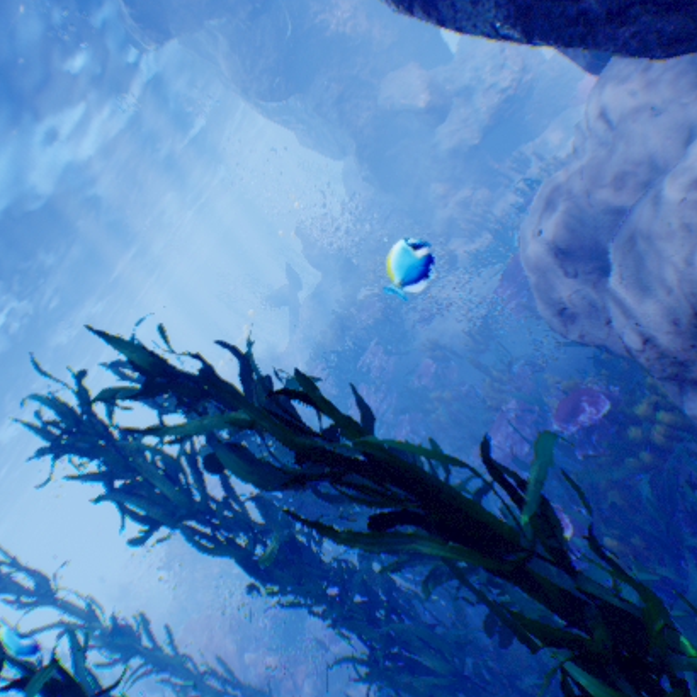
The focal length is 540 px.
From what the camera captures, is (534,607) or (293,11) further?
(293,11)

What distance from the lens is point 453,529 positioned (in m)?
2.81

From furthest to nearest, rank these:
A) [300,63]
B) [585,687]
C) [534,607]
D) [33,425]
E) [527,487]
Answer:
[300,63] > [33,425] > [534,607] > [527,487] > [585,687]

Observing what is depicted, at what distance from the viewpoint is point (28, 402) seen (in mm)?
30072

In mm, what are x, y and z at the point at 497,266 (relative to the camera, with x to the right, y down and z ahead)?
(4247, -2462, 15947)

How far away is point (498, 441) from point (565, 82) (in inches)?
509

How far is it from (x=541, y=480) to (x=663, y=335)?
2555mm

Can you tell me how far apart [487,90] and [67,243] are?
1664 cm

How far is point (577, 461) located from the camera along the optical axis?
27.2 feet

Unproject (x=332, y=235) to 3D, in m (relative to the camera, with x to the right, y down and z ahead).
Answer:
(-0.92, -6.07, 28.29)

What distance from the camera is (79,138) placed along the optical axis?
15993mm

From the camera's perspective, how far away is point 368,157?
20.4 m

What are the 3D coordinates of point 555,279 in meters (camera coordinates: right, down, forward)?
(2.67, -0.94, 7.28)

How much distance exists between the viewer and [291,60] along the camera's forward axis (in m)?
17.8

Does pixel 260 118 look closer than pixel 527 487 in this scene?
No

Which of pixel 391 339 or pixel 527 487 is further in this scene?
pixel 391 339

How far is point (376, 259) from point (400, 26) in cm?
876

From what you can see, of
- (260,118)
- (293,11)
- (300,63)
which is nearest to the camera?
(293,11)

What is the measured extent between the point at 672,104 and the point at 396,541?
19.7ft

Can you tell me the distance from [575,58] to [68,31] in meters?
11.5

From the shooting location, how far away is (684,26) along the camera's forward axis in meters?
3.48

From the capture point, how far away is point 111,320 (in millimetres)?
38442

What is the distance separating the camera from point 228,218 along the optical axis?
238 feet
